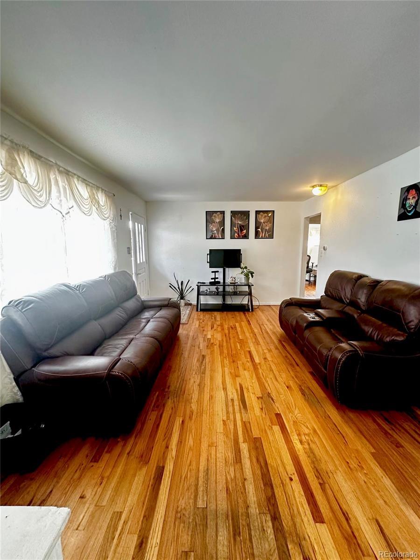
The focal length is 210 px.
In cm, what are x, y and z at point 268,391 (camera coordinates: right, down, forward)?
(57, 109, 204)

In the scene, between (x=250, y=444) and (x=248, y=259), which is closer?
(x=250, y=444)

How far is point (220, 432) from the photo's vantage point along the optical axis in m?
1.61

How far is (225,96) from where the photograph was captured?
1386 mm

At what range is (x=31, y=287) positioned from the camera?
1.82 meters

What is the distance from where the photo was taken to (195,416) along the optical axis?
1762 millimetres

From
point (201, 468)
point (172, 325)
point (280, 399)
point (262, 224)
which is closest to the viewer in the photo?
point (201, 468)

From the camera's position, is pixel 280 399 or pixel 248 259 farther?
pixel 248 259

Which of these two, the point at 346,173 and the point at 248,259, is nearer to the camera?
the point at 346,173

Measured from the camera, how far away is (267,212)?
4824 millimetres

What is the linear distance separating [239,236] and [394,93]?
3.59 meters

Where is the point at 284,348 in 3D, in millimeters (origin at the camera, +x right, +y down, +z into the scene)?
(1036, 952, 2895)

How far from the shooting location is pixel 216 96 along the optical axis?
1387 mm

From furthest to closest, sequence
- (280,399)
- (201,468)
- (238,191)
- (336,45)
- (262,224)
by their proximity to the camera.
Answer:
1. (262,224)
2. (238,191)
3. (280,399)
4. (201,468)
5. (336,45)

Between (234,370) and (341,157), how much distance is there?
269 centimetres

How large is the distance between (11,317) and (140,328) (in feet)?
3.88

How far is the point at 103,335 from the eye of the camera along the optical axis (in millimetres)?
2174

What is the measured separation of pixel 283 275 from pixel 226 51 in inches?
177

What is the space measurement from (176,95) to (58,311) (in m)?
1.86

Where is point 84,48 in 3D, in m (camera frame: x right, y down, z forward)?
(-0.63, -1.16, 1.05)

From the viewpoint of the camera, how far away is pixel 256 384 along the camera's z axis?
2156 mm

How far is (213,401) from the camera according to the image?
75.8 inches

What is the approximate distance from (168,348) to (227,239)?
317 centimetres
